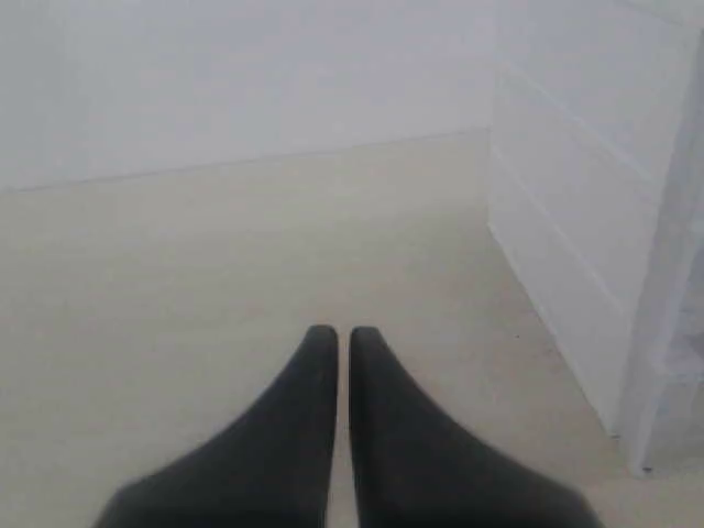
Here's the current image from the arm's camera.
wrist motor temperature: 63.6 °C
I want the depth gap: how far behind pixel column 117, row 466 is pixel column 184, row 72? A rough figure will do. Don't use digits.
Twenty-nine centimetres

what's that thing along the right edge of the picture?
white shelf or cabinet unit

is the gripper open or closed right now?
It's almost fully closed, with just a narrow gap between the fingers.

the depth at the point seen at column 221, row 253? A rough figure will do. Don't use digits.
Fifty-one centimetres

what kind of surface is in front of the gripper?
plain, pale beige surface

What's the depth of pixel column 52, row 166 in this frame? A rough figure will do. Don't use digits.
Sixty-six centimetres

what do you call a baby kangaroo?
a joey

Give me the depth of pixel column 306, row 112. A rough figure will do. Don't use digits.
Sixty-six centimetres

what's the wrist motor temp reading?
63.6 °C

